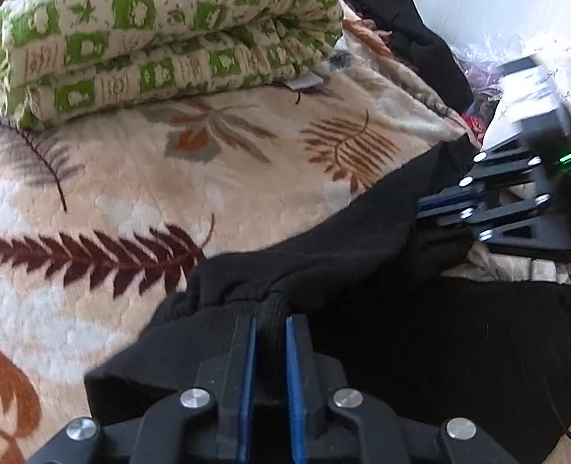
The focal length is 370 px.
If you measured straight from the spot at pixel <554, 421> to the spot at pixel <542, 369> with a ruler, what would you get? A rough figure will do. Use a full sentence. The spot at pixel <554, 421> and the spot at pixel <542, 369> are 6 centimeters apart.
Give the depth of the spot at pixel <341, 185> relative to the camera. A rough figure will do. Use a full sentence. From where the picture was taken, the spot at pixel <341, 185> is about 38 centimeters away.
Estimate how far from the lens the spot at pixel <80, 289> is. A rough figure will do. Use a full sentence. The picture puts the spot at pixel <80, 289> at a depth of 23 centimeters.
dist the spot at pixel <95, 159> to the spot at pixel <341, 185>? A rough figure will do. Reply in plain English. Straight-line distance, the spot at pixel <95, 159> to the spot at pixel <341, 185>: 25 centimeters.
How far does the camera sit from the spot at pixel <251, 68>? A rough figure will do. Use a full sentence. The spot at pixel <251, 68> lies at roughly 44 centimeters from the camera.
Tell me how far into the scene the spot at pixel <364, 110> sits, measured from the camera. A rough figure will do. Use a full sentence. The distance between the lens and the spot at pixel <364, 110> is 50 centimeters.
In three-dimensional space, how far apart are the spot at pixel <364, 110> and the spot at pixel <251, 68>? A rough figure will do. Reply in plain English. Straight-line distance, the spot at pixel <364, 110> to the spot at pixel <251, 68>: 17 centimeters.
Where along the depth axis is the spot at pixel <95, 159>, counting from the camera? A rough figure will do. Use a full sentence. The distance from the camera to the spot at pixel <95, 159> is 31 centimeters.
